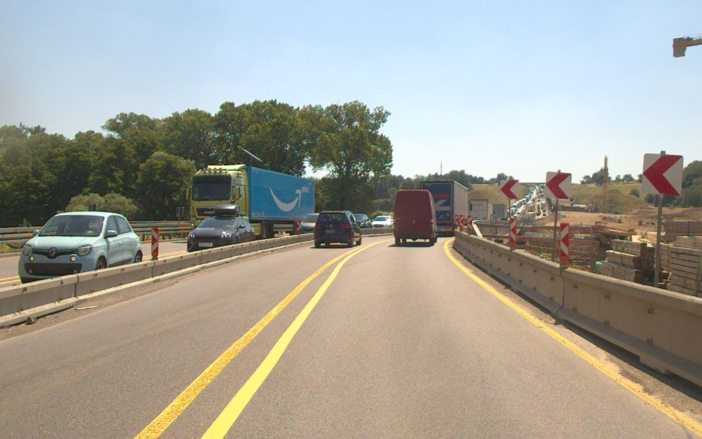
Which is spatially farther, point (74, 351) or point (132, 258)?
point (132, 258)

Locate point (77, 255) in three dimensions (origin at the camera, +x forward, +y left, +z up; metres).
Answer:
(16.05, 5.77, -0.73)

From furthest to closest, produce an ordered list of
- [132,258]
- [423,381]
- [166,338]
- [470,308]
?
[132,258]
[470,308]
[166,338]
[423,381]

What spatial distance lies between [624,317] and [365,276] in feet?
34.4

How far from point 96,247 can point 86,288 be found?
3434 mm

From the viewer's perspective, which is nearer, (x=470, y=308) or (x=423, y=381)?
(x=423, y=381)

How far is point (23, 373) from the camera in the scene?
7.44 meters

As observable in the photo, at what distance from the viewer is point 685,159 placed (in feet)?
31.4

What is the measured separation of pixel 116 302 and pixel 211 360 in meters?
5.81

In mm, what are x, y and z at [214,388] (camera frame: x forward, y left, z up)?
(6921, 1250, -1478)

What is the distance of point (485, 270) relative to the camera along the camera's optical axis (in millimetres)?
21310

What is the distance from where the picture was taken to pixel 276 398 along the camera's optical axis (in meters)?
6.58

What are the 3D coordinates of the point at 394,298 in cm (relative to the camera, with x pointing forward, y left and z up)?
(1472, -85, -146)

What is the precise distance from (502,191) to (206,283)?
27.0ft

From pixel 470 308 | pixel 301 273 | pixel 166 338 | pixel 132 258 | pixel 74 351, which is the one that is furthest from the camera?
pixel 301 273

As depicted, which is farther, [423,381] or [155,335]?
[155,335]

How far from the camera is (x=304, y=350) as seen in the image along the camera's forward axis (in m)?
8.89

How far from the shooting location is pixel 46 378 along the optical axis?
714 centimetres

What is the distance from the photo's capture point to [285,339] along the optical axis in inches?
382

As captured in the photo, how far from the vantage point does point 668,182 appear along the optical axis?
31.5ft

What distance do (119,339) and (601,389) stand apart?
5807 mm

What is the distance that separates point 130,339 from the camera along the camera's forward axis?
9468mm

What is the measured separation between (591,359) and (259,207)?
119 ft
